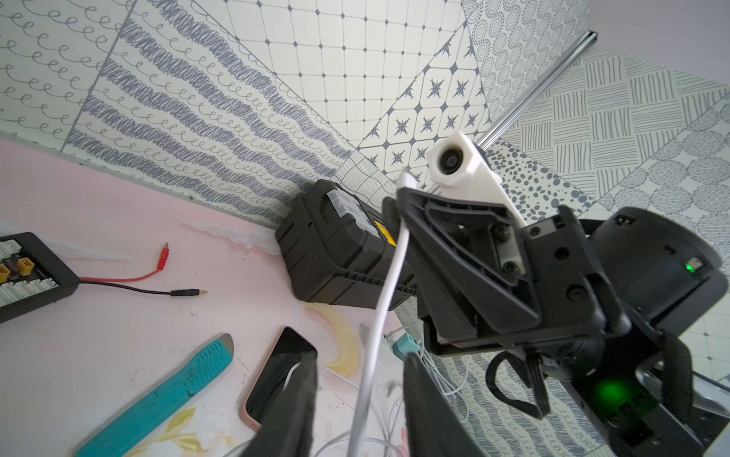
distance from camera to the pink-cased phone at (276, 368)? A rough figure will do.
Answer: 36 cm from the camera.
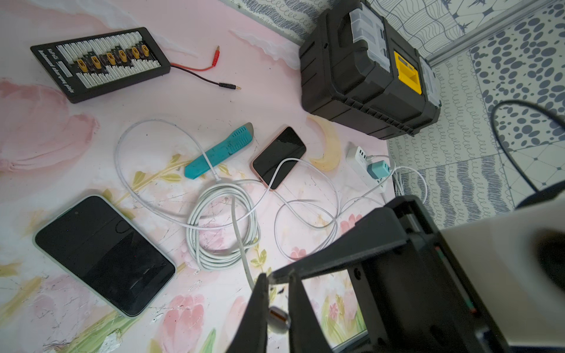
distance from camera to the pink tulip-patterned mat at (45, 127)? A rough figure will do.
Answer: 25 cm from the camera.
